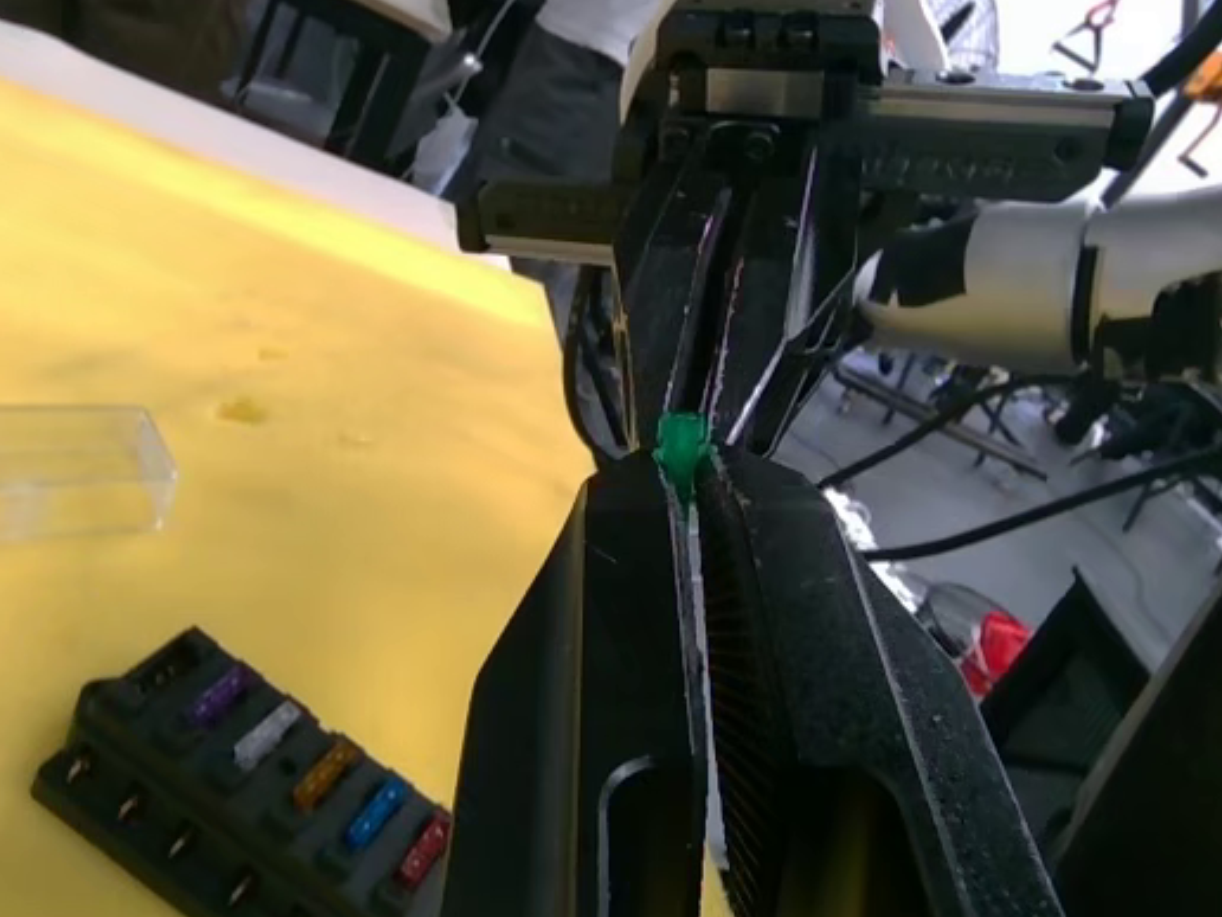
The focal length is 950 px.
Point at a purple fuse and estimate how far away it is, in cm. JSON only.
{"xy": [230, 685], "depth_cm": 22.5}
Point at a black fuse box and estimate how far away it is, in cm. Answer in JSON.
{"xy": [242, 809], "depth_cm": 20.2}
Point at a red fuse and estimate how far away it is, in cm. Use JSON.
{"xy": [415, 858], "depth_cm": 20.7}
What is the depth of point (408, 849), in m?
0.212
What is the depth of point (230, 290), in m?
0.444
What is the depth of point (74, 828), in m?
0.207
